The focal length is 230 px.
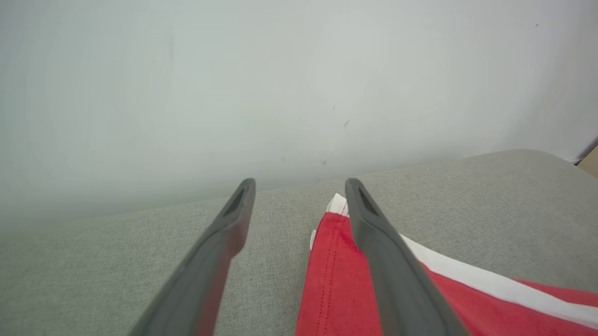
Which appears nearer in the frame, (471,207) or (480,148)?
(471,207)

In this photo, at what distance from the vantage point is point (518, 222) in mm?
257

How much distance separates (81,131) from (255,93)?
0.24 meters

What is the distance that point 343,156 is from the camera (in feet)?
1.53

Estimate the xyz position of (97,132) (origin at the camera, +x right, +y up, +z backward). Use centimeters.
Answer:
(-27.0, 4.0, -30.2)

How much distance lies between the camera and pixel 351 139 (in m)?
0.44

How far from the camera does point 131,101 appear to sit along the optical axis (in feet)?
0.95

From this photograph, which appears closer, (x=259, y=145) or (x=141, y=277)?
(x=141, y=277)

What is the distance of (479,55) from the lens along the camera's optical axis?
1.287 ft

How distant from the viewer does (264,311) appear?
169 millimetres

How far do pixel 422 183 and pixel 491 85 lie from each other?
12.63 inches

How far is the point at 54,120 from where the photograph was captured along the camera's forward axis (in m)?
0.28

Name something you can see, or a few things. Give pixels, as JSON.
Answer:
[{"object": "red garment", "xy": [336, 284]}]

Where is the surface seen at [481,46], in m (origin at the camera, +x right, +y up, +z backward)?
(0.324, 0.202, -0.381)

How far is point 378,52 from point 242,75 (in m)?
0.20

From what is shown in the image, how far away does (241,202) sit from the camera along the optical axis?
0.09 metres

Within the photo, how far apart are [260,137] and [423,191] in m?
0.26

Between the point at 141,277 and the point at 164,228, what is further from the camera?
the point at 164,228
